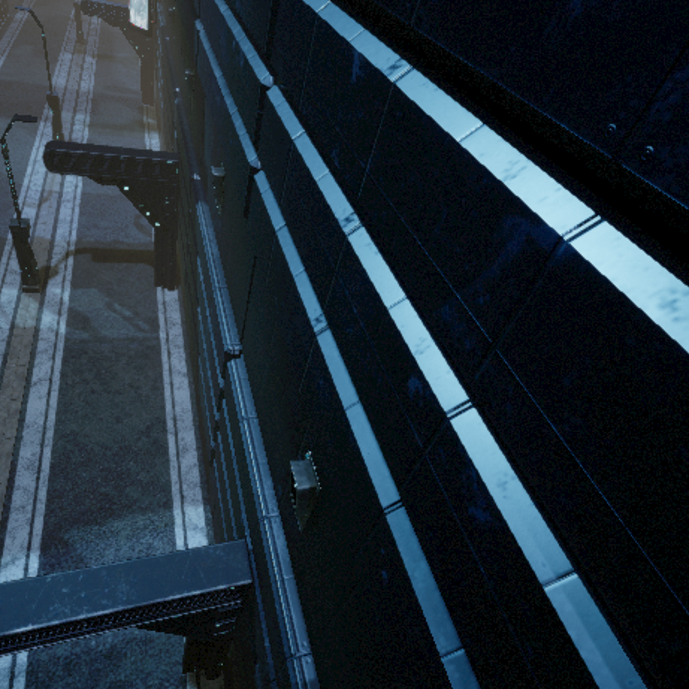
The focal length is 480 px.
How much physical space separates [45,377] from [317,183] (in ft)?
42.0

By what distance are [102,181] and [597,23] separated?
15.2 meters

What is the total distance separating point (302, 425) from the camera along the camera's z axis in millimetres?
4848

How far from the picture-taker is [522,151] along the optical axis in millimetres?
1895

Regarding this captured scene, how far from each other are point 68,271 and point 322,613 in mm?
16141

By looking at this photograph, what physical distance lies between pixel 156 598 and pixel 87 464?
729 cm

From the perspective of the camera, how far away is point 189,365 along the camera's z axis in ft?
48.8

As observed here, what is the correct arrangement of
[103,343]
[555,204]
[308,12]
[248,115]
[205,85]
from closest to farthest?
[555,204], [308,12], [248,115], [205,85], [103,343]

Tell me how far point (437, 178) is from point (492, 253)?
0.54 meters

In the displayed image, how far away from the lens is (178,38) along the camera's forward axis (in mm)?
15314

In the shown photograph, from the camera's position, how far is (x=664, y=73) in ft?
4.24

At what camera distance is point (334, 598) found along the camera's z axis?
13.8ft

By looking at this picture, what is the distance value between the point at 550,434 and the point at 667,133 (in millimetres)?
956

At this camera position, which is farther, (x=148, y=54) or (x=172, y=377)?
(x=148, y=54)

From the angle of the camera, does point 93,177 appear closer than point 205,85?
No

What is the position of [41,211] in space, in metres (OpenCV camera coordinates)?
(-12.14, -5.32, 18.39)

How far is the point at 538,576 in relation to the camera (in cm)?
177

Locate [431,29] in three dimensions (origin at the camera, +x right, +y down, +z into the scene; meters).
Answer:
(0.40, -1.46, 2.22)

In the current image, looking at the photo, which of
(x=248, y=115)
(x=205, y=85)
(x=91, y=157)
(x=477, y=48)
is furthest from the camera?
(x=91, y=157)

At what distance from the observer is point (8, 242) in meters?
16.6

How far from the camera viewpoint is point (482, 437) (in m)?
2.11

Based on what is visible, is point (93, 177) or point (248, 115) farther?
point (93, 177)

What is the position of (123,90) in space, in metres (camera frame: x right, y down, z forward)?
(-13.99, -16.03, 29.20)
